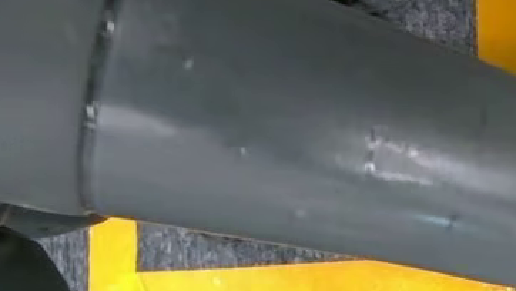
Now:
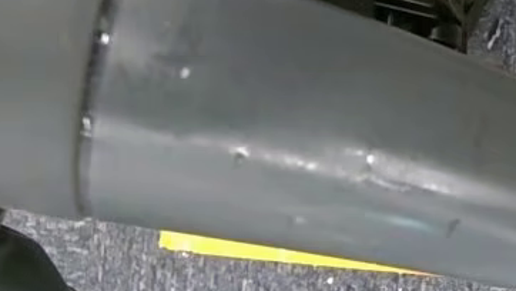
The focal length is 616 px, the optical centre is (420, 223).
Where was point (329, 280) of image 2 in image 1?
out of view
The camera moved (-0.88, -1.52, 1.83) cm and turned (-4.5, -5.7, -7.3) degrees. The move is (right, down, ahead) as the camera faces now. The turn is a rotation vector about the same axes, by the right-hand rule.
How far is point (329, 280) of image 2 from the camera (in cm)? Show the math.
Match in image 1: out of view, so can't triangulate
Estimated depth ≈ 71.6 cm
